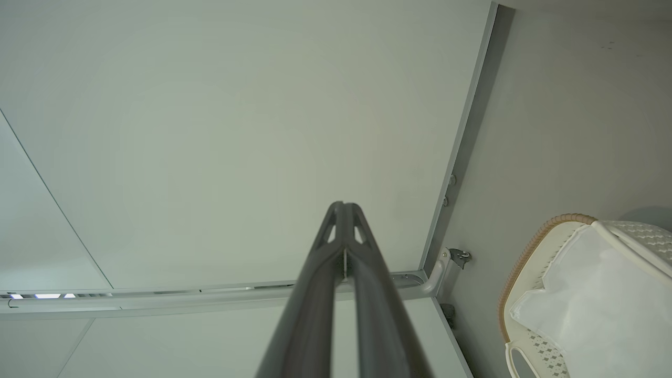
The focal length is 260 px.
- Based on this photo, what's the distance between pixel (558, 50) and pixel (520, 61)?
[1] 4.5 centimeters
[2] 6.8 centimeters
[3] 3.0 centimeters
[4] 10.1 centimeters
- 4
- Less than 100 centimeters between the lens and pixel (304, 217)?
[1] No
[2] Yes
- 2
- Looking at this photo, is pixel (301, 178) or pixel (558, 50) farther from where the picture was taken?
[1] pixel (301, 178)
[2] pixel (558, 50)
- 1
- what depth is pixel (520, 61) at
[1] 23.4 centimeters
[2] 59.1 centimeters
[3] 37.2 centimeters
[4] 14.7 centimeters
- 2
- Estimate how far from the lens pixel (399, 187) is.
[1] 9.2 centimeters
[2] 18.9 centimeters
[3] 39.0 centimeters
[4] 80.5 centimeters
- 4
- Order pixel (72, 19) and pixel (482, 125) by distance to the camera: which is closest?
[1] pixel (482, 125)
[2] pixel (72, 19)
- 2
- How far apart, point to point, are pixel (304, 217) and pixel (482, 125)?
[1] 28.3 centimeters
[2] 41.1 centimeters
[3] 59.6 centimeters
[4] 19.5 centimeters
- 3
